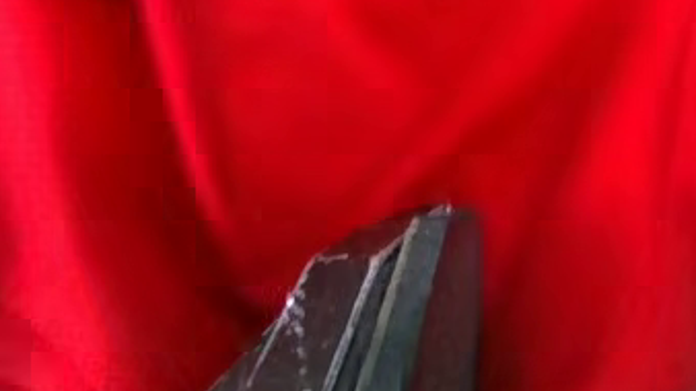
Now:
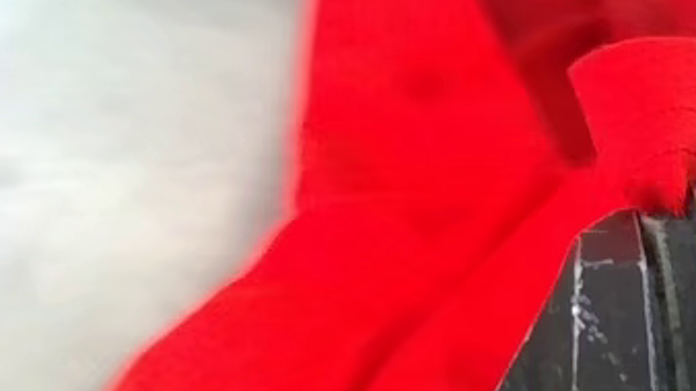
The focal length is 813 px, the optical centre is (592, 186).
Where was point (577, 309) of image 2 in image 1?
on the gripper
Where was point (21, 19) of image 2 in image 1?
out of view
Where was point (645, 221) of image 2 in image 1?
on the gripper
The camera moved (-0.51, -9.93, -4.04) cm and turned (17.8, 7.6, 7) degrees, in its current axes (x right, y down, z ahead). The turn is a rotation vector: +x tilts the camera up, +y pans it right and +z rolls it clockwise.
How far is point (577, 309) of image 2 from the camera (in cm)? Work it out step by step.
Match in image 1: it moves with the camera, so can't triangulate
Depth ≈ 6.8 cm
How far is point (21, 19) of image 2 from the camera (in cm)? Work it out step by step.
Match in image 1: out of view, so can't triangulate
Depth ≈ 25.9 cm
